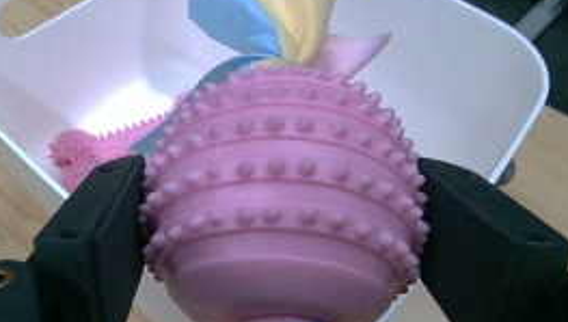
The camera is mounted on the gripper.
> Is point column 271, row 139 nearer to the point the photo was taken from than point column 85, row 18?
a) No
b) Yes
b)
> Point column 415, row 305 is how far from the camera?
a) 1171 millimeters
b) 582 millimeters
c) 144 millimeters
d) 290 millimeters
d)
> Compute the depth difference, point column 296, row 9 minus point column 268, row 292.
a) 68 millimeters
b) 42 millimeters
b)
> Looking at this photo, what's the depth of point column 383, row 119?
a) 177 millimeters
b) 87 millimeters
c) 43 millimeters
b)
